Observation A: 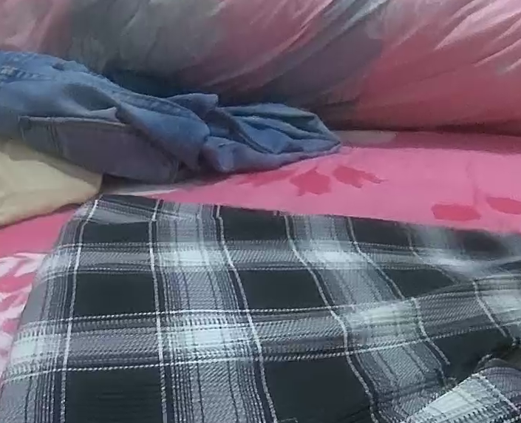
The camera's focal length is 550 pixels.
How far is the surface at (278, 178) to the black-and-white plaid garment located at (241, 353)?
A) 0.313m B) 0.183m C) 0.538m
A)
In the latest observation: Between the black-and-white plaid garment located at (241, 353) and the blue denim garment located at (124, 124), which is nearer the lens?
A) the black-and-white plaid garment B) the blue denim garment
A)
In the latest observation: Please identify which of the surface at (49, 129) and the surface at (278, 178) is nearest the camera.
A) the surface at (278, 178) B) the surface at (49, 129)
B)
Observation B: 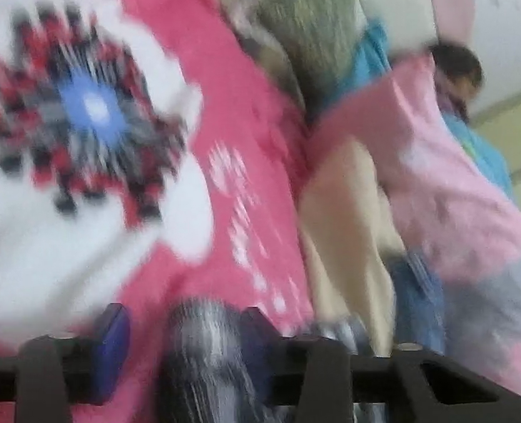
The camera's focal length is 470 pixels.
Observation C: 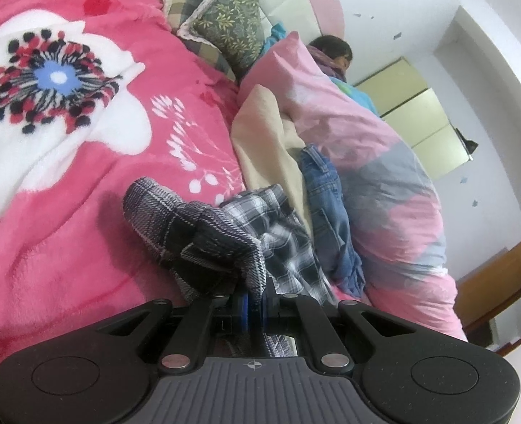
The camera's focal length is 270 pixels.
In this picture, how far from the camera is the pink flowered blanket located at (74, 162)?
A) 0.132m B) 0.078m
A)
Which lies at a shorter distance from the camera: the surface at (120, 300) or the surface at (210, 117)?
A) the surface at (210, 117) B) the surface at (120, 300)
B)
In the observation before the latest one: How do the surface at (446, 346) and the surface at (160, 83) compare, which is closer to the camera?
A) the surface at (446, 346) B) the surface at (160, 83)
B)
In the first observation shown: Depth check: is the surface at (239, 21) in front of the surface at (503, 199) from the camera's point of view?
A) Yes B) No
B)
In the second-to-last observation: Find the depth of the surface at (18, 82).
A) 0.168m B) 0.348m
A)
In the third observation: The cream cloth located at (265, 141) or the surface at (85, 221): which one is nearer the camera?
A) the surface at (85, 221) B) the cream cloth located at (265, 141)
A)
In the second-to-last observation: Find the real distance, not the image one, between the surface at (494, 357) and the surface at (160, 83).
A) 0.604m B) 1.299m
A)
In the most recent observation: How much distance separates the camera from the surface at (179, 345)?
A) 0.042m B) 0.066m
B)
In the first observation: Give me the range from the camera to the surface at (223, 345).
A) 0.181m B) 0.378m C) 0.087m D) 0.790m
A)
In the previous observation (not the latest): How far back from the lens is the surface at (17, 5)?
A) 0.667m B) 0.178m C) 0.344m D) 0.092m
B)
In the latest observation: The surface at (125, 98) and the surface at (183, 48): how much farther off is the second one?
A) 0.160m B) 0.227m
B)
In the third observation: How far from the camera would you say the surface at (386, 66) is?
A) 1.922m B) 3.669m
A)
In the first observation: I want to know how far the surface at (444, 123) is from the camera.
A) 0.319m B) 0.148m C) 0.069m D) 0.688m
D)
